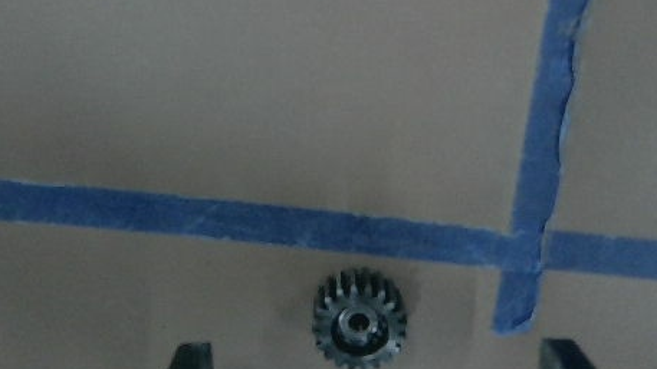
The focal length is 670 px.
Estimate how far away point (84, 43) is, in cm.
14.9
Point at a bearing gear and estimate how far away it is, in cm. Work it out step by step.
Position in the image: (361, 318)
Opposite edges: (359, 269), (359, 368)
Size in the image = 368 - 269 = 99 px
True size ≈ 2.3 cm
Distance = focal length × true size / size in the image = 670 × 2.3 / 99 = 15.6 cm
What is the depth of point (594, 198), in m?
0.156
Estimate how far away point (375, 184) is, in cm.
15.6
